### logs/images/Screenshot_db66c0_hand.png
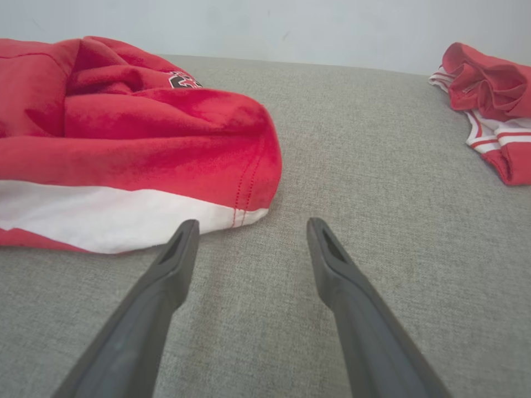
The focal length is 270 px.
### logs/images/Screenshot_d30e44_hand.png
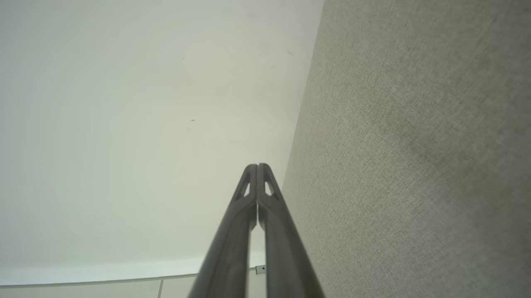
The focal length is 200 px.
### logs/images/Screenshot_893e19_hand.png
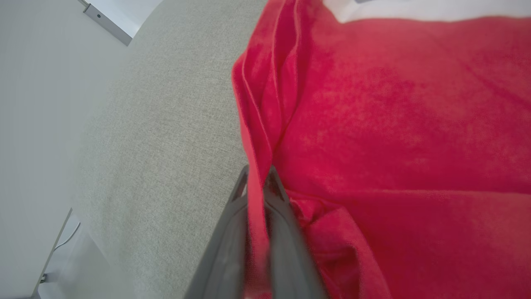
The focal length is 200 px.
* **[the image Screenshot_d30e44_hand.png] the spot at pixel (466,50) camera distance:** 0.104m.
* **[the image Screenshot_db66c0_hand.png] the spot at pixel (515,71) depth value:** 0.199m.
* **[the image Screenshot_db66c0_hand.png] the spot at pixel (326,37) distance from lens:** 0.509m.
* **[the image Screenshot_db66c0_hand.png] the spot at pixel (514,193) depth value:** 0.176m.
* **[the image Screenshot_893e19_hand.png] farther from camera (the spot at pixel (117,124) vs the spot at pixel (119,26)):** The spot at pixel (119,26).
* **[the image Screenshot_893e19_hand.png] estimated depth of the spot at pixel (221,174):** 0.183m.
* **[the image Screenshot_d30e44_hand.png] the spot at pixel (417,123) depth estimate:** 0.137m.
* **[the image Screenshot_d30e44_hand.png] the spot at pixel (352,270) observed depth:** 0.215m.
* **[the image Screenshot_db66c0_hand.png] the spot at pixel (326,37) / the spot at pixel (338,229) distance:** 0.473m.
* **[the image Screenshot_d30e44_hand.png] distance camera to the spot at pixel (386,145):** 0.167m.
